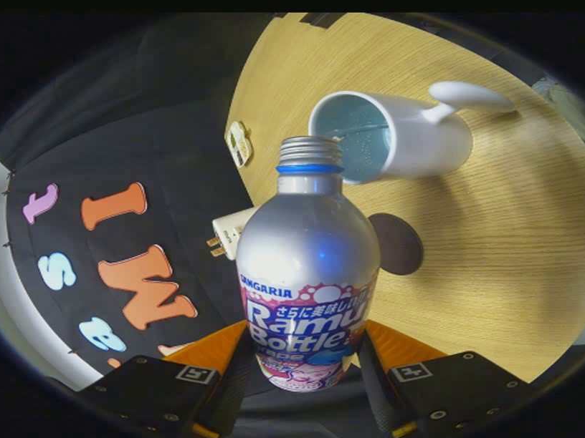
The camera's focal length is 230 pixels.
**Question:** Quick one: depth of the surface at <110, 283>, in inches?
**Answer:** Somewhere near 20 in.

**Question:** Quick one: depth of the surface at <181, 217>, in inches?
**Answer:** Somewhere near 24 in.

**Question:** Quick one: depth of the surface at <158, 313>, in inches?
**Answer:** Somewhere near 22 in.

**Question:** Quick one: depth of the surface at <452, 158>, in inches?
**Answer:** Somewhere near 5 in.

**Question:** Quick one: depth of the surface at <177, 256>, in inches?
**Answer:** Somewhere near 24 in.

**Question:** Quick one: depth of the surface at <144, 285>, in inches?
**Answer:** Somewhere near 22 in.

